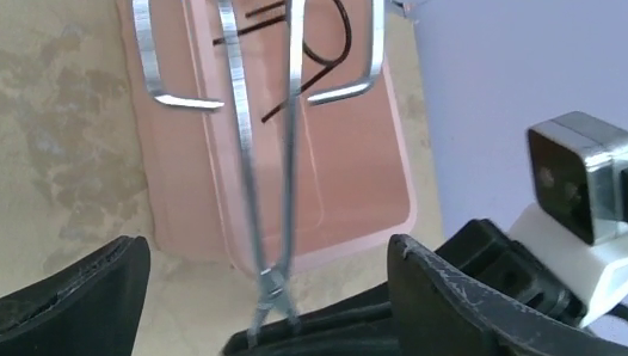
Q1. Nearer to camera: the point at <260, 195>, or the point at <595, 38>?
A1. the point at <260, 195>

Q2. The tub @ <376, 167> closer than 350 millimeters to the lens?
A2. no

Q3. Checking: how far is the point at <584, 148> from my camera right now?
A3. 189 millimeters

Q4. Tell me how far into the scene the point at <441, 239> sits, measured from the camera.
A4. 786 millimeters

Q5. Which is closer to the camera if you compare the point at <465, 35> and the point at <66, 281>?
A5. the point at <66, 281>

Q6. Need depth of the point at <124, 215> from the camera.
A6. 423 millimeters

